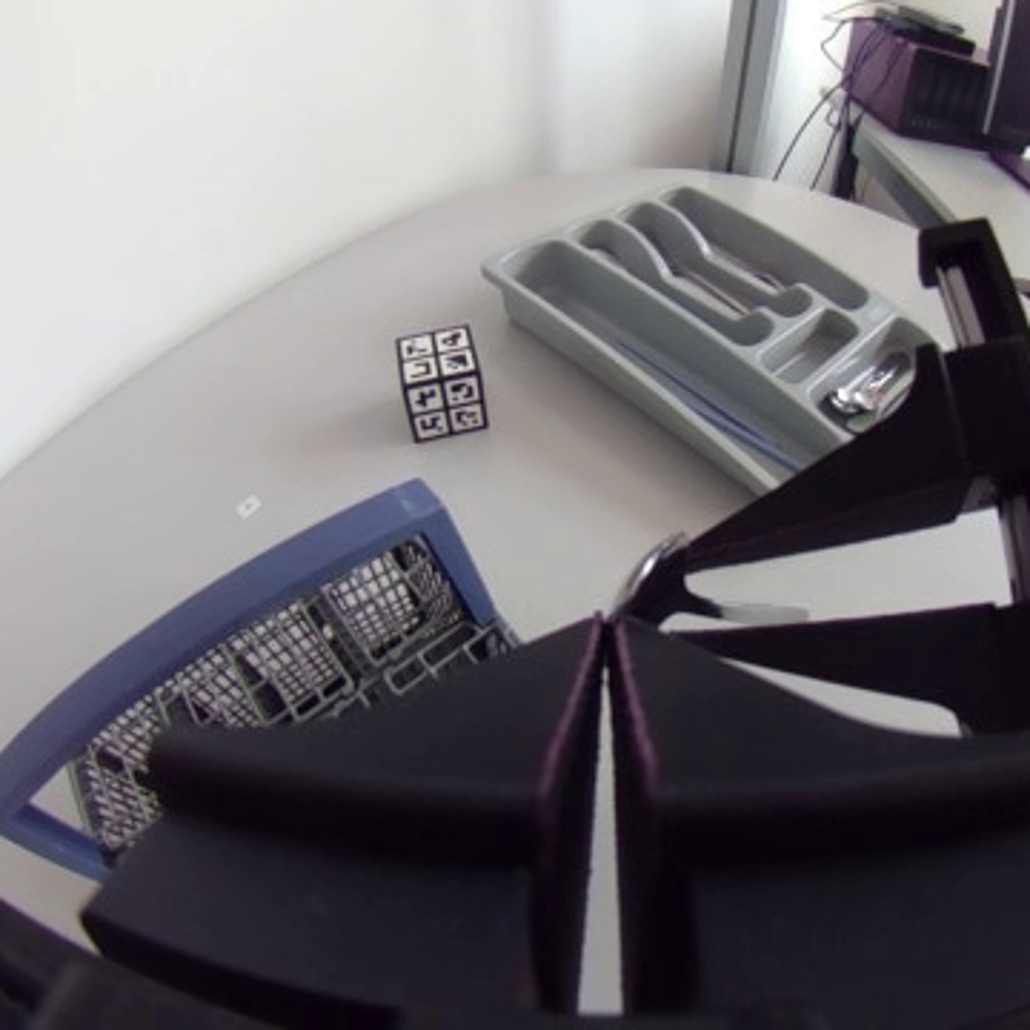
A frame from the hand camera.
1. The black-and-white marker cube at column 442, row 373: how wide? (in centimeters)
5.7
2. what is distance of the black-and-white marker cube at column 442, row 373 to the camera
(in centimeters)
46.0
